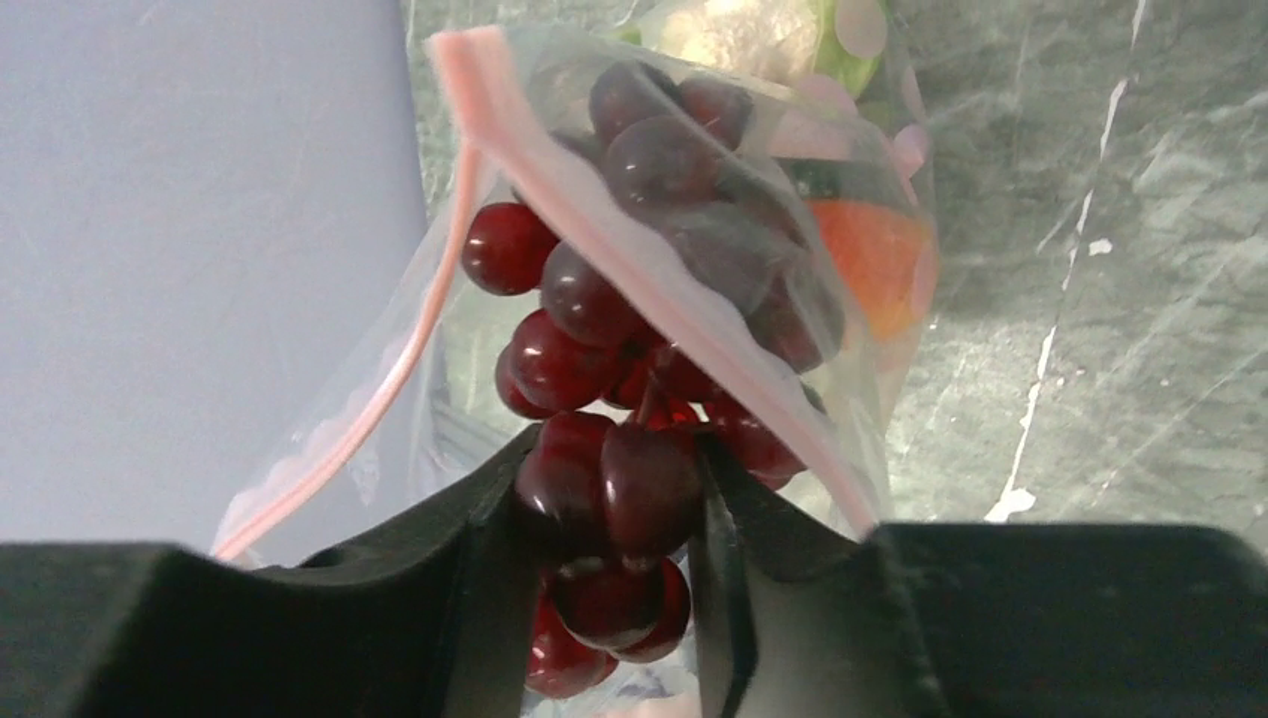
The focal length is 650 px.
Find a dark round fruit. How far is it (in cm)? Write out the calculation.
Position in the image: (588, 307)
Endpoints: (544, 266), (621, 343)
Span in the image = sqrt((621 - 544)**2 + (343 - 266)**2) = 109 px
Real span ~ 2.2 cm
Distance = focal length * real span / span in the image = 650 * 2.2 / 109 = 13.1 cm
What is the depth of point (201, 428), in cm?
52.3
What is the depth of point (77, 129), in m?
0.42
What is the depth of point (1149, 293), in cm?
25.5
